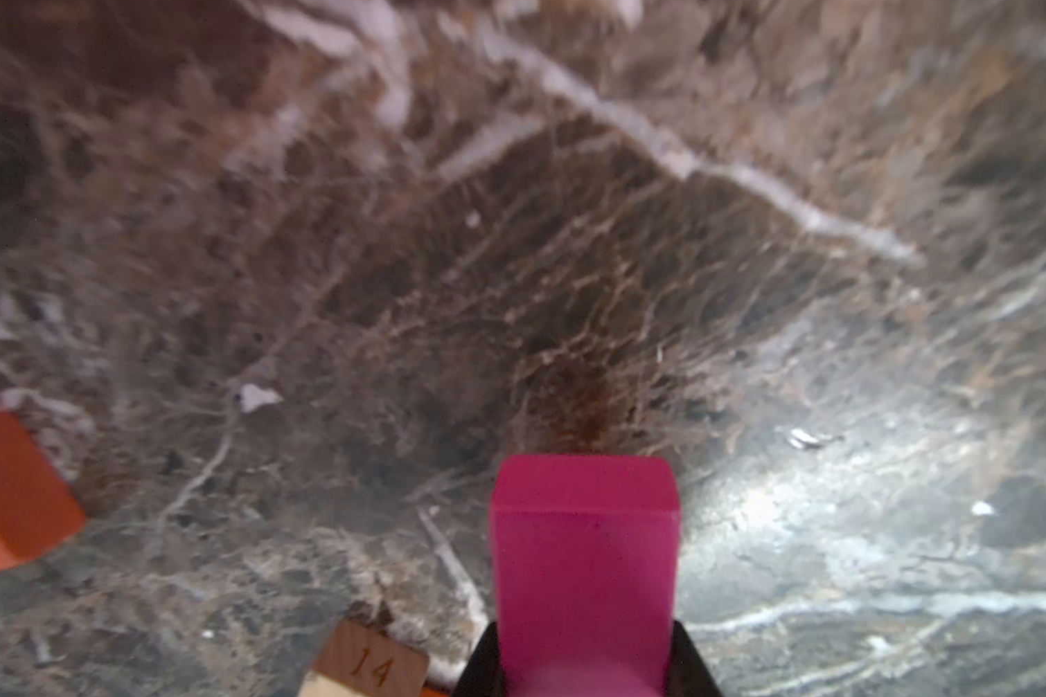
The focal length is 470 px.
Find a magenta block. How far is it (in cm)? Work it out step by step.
Location: (583, 516)
Edges: (498, 620), (671, 622)
Size in the image = √((671 − 498)² + (622 − 620)²) = 173 px
Real size ≈ 2.8 cm
Distance from the camera = focal length × real size / size in the image = 470 × 2.8 / 173 = 7.6 cm
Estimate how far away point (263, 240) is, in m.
0.088
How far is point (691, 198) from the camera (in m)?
0.080
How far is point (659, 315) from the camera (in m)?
0.086
